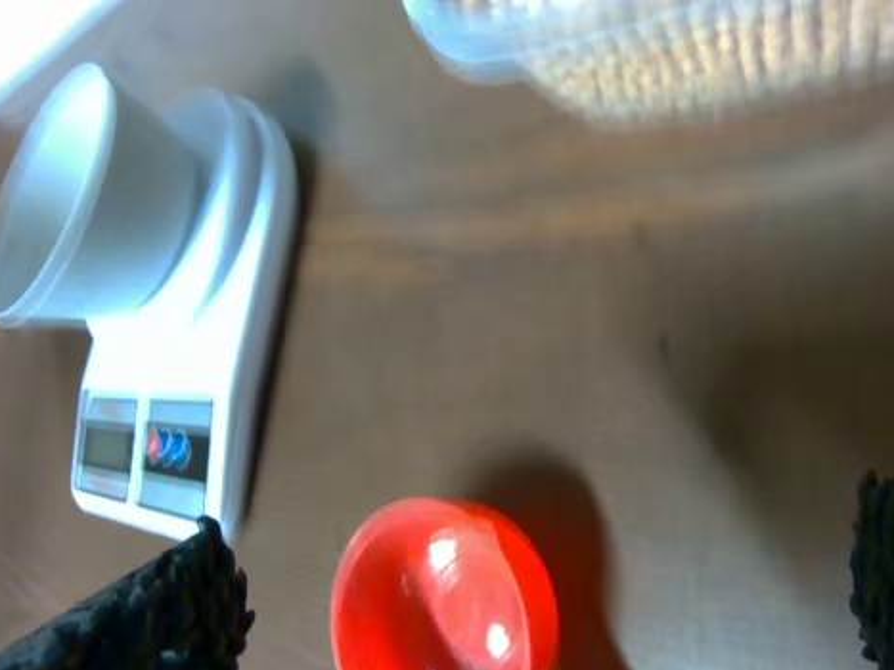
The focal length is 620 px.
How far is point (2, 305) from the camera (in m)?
0.281
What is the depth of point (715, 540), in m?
0.158
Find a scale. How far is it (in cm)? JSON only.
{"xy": [171, 391], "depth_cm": 29.2}
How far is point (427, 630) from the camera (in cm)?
18.7
